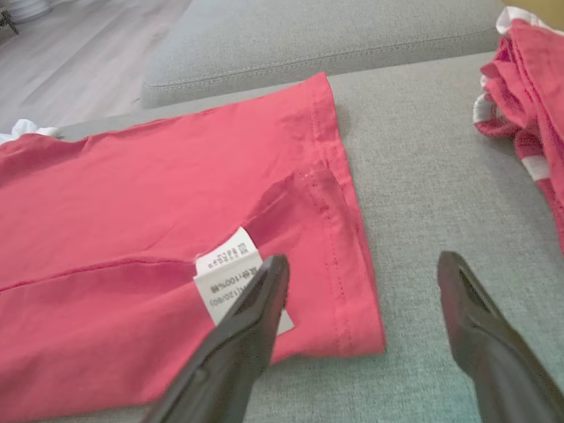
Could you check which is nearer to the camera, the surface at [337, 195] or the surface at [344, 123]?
Between the surface at [337, 195] and the surface at [344, 123], the one that comes first in depth is the surface at [337, 195].
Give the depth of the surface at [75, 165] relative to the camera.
The distance from the camera to the surface at [75, 165] is 30.4 cm.
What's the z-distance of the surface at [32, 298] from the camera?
The surface at [32, 298] lies at roughly 20.0 cm from the camera.
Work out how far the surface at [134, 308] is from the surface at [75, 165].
The Euclidean distance from the surface at [134, 308] to the surface at [75, 165] measures 17.6 cm.
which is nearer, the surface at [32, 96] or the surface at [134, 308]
Of the surface at [32, 96] and the surface at [134, 308], the shallower in depth is the surface at [134, 308].
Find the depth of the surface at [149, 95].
Relative to the camera, the surface at [149, 95] sits at a depth of 55.2 cm.
